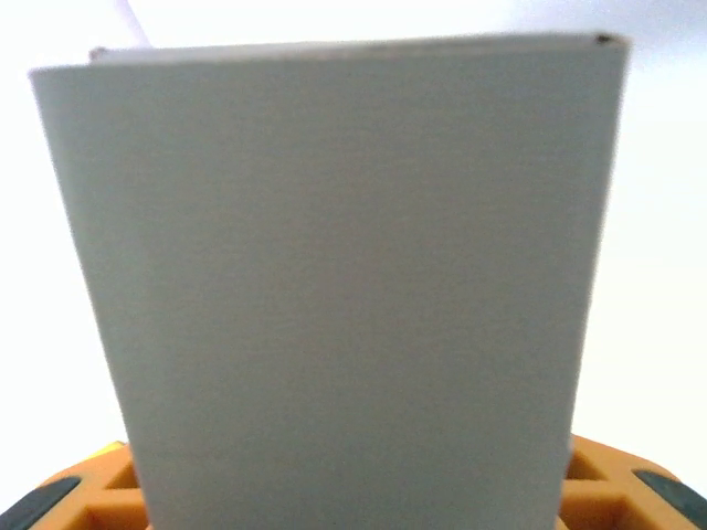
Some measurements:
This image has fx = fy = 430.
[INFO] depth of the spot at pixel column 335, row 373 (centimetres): 5
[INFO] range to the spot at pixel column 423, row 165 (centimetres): 4
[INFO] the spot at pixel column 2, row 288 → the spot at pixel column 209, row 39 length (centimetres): 33
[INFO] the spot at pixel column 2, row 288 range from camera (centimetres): 44
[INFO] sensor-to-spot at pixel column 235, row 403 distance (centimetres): 5
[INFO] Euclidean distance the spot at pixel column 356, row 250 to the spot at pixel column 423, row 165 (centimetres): 1
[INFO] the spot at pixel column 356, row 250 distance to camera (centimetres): 4
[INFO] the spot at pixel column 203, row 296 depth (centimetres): 5
